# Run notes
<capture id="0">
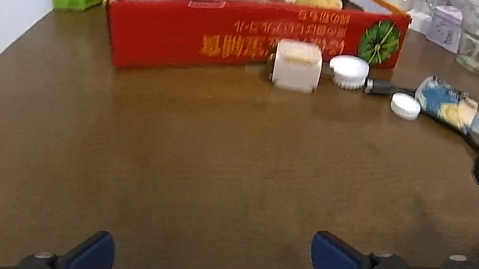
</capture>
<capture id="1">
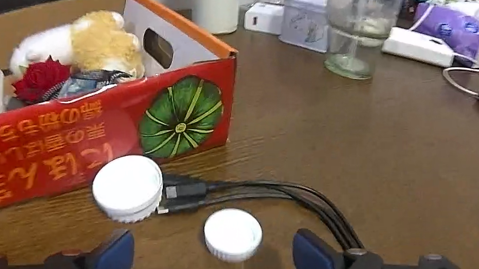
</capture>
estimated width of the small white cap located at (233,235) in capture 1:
31 mm.
